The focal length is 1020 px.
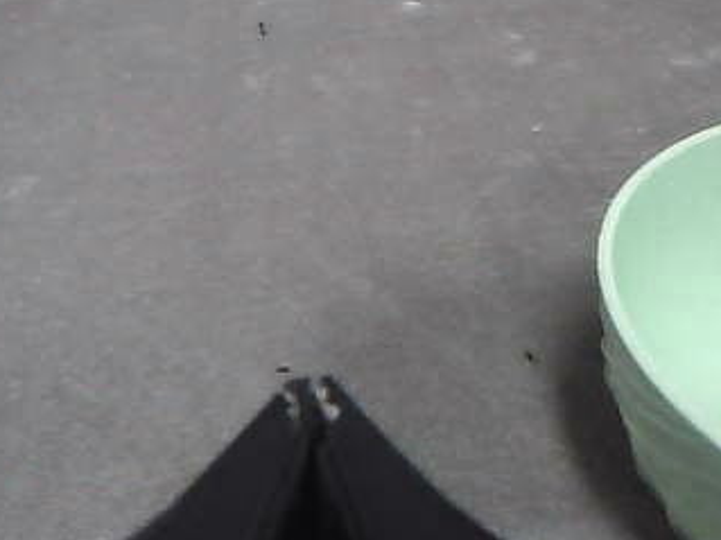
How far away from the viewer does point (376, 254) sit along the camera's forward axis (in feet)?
1.169

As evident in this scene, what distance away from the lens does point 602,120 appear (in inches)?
16.58

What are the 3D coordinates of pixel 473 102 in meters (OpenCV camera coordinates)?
(0.048, -0.072, 0.439)

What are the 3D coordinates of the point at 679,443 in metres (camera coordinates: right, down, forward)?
(0.059, 0.032, 0.198)

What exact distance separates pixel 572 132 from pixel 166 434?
8.35 inches

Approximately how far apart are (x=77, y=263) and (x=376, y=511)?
0.283m

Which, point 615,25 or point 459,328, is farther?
point 615,25

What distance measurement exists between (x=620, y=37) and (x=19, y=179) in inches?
10.95

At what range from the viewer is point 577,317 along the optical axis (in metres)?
0.326

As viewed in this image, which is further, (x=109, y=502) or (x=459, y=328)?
(x=459, y=328)

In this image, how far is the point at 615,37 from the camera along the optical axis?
0.480m

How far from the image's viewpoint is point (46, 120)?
44.5 centimetres

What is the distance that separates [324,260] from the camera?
1.161ft

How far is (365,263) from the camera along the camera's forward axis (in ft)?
1.154

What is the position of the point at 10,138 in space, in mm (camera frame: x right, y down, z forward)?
(-151, -56, 434)

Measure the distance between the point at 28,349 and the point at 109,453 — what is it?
0.057 meters

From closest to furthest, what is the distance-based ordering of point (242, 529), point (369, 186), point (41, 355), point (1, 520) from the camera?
point (242, 529) → point (1, 520) → point (41, 355) → point (369, 186)

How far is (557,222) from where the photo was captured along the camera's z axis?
36.6 cm

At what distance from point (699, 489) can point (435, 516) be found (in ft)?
0.397

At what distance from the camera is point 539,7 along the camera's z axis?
0.513 metres

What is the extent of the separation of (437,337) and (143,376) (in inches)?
3.58

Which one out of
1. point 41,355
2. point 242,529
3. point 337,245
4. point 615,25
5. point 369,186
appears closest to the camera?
point 242,529

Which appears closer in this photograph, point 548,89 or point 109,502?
point 109,502
